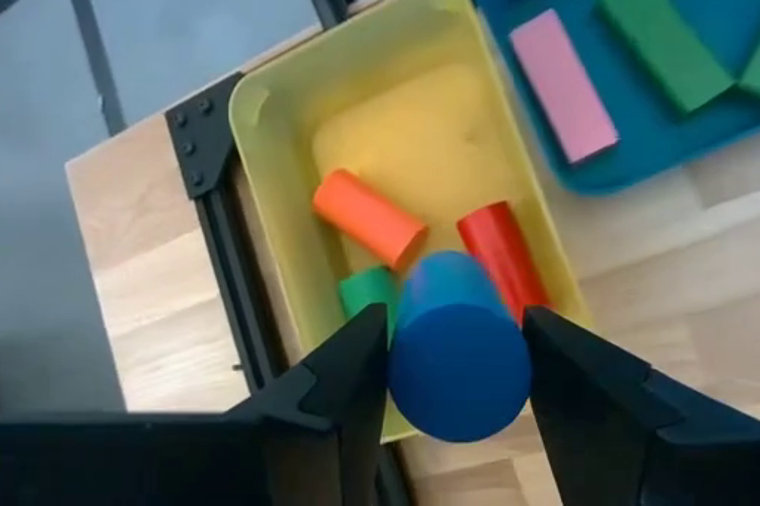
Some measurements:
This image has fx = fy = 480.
Toward the blue cylinder at 459,358, the yellow tray at 380,103 needs a camera-frame move of 2.2 centimeters to the right, 10.3 centimeters down and 19.5 centimeters back.
Horizontal move in the image needed to bring the pink block at 551,63 to the yellow tray at 380,103: left.
depth from camera, the pink block at 551,63 vs the blue cylinder: farther
Vertical direction of the blue cylinder from the pink block at 551,63 in the frame: down
